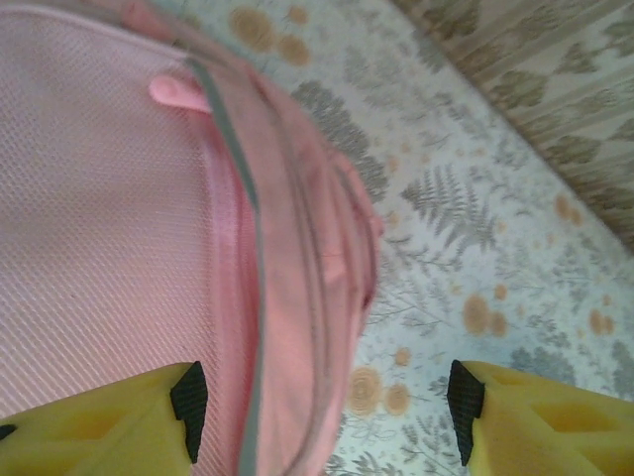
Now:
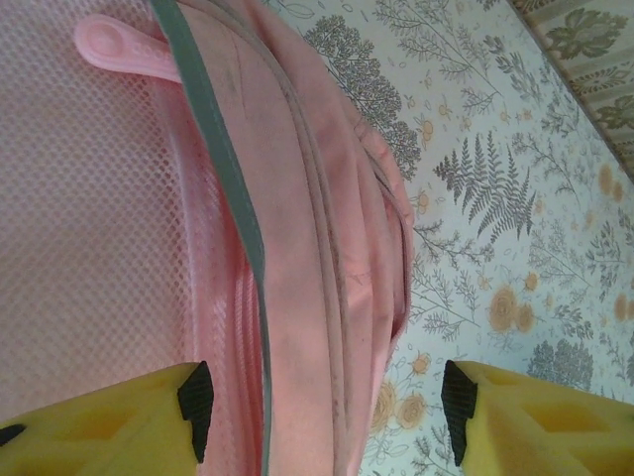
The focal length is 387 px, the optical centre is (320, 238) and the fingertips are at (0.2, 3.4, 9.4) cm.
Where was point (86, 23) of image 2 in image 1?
[156, 79]
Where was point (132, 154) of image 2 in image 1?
[179, 149]
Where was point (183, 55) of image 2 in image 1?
[211, 97]
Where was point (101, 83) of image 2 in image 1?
[162, 112]
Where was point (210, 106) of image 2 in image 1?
[228, 125]
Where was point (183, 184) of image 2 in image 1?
[210, 166]
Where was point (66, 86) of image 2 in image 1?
[144, 113]
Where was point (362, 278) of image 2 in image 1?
[336, 257]
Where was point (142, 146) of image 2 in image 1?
[185, 145]
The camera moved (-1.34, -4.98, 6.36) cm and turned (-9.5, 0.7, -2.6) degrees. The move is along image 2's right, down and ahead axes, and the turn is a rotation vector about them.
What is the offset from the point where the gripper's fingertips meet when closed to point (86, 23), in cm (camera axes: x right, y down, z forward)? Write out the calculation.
In image 1: (156, 79)
Lens distortion: small
Without the rotation = (156, 79) rotated by (9.5, -0.7, 2.6) degrees = (145, -12)
Parallax in x = 145 - 86 = 59 px
Pixels from centre = 145 - 320 = -175 px
Depth = (focal length × move right - pixels from centre × move ahead) / parallax = (387 × (-1.34) - (-175) × 6.36) / 59 = (-518.58 - (-1113)) / 59 = 594.42 / 59 = 10.1 cm
Right of the camera = (x - centre x) × depth / focal length = (86 - 320) × 10.1 / 387 = -6.1 cm
Down from the camera = (y - centre y) × depth / focal length = (23 - 238) × 10.1 / 387 = -5.6 cm
From the fingertips = (right, down, depth) - fingertips = (-6.1, -5.6, 10.1) - (0.2, 3.4, 9.4) = (-6.3, -9.0, 0.7) cm
Would closing now pinch that exact spot? no
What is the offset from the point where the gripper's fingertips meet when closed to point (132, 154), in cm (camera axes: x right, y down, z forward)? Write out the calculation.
In image 1: (179, 149)
Lens distortion: small
Without the rotation = (179, 149) rotated by (9.5, -0.7, 2.6) degrees = (171, 71)
Parallax in y = 71 - 154 = -83 px
Pixels from centre = 71 - 238 = -167 px
Depth = (focal length × move down - pixels from centre × move ahead) / parallax = (387 × (-4.98) - (-167) × 6.36) / (-83) = (-1927.26 - (-1062.12)) / (-83) = -865.14 / (-83) = 10.4 cm
Right of the camera = (x - centre x) × depth / focal length = (132 - 320) × 10.4 / 387 = -5.1 cm
Down from the camera = (y - centre y) × depth / focal length = (154 - 238) × 10.4 / 387 = -2.3 cm
From the fingertips = (right, down, depth) - fingertips = (-5.1, -2.3, 10.4) - (0.2, 3.4, 9.4) = (-5.3, -5.7, 1.0) cm
Would closing now pinch that exact spot? no
